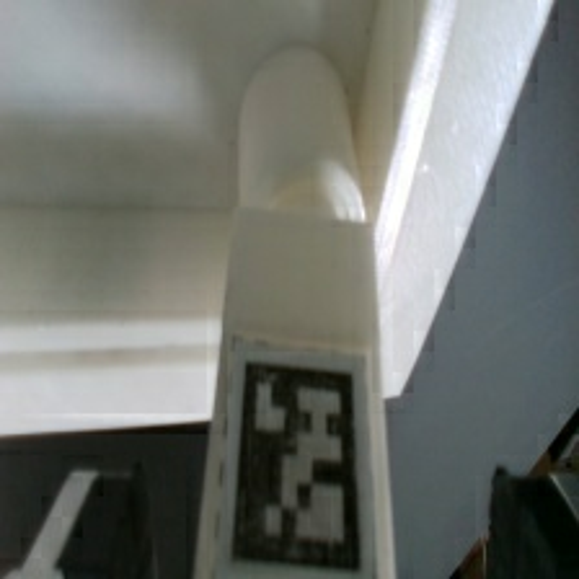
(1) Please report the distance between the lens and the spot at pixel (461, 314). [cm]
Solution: approx. 18.4 centimeters
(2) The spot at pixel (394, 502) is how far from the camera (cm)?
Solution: approx. 27.5 centimeters
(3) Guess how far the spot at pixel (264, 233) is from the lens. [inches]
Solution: approx. 3.6 inches
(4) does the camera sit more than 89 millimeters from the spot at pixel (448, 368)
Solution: yep
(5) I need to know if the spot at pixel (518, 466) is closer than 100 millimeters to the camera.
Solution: nope
